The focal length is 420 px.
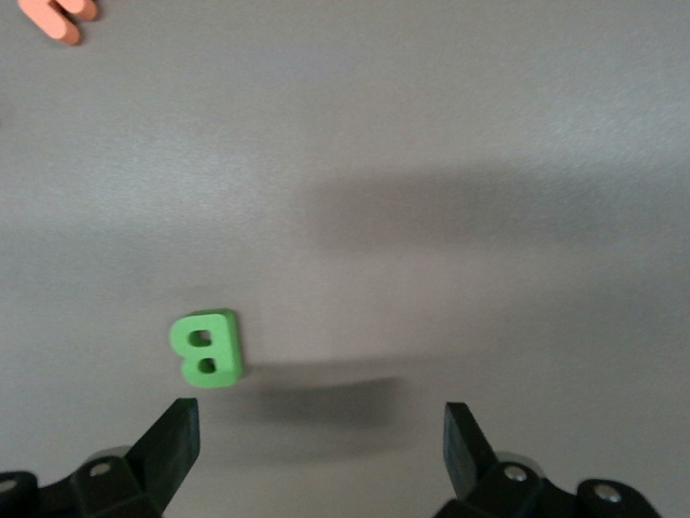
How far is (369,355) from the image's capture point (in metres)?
0.175

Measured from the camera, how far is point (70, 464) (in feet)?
0.614

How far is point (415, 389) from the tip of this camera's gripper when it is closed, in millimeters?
42

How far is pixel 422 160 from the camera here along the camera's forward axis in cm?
16.2

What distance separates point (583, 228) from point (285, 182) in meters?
0.119

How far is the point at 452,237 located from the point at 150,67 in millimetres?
134

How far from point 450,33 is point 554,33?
39 mm

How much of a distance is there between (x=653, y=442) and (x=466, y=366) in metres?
0.089

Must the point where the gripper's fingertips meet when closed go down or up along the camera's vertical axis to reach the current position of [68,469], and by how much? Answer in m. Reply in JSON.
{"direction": "down", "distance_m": 0.031}

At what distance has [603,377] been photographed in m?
0.174

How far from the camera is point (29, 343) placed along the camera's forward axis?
178mm

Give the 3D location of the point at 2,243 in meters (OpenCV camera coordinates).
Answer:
(-0.143, -0.008, 0.172)

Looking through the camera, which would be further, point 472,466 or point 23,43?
point 23,43

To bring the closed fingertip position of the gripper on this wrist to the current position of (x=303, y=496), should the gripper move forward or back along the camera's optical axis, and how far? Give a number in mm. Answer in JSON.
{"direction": "forward", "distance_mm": 22}

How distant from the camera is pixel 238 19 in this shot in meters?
0.155

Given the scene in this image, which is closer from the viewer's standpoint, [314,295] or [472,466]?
[472,466]

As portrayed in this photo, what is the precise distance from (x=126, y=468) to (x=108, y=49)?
0.149 meters

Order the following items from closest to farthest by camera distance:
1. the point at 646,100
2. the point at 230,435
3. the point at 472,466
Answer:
1. the point at 472,466
2. the point at 646,100
3. the point at 230,435

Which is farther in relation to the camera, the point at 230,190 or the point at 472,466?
the point at 230,190

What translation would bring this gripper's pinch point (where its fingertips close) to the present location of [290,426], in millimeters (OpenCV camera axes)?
(-15, 9, 17)

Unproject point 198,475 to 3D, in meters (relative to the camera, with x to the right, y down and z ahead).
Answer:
(-0.067, 0.095, 0.186)

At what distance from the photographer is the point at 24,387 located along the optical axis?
0.597ft

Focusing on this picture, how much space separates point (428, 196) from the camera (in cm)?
16.4

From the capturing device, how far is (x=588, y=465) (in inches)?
7.09

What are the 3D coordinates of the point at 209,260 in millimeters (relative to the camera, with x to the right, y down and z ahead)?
(-57, -1, 170)

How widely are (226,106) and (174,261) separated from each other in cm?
6.6

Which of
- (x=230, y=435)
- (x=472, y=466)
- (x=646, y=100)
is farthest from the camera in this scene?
(x=230, y=435)
